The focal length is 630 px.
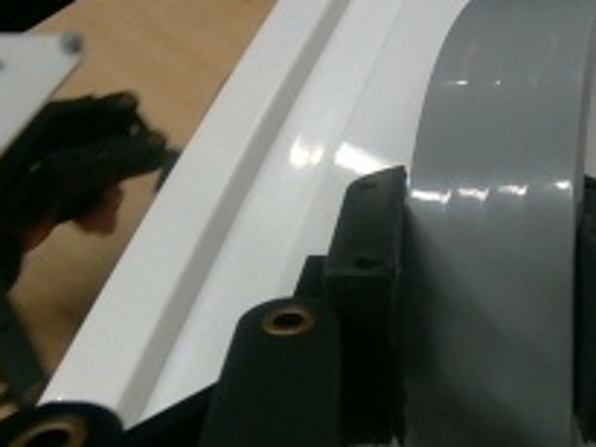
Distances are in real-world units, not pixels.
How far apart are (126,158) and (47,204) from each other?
34mm

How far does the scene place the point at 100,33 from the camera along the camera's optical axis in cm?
53.4

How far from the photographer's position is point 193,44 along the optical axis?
1.620 ft

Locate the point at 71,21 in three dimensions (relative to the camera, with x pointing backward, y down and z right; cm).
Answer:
(-55.7, -16.9, -18.5)

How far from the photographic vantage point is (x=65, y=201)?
26.0 centimetres

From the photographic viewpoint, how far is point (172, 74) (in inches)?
18.81

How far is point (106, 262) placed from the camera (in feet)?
1.251

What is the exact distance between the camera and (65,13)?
56.9cm

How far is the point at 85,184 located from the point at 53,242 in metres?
0.154

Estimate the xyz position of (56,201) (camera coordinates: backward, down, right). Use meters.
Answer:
(-0.255, -0.009, -0.088)

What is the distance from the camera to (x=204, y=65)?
475 mm

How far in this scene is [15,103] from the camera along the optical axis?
19.3 cm

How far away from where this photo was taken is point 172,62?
0.486m

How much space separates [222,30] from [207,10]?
35 mm

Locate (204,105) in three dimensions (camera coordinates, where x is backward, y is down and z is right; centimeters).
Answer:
(-44.5, -8.1, -6.1)
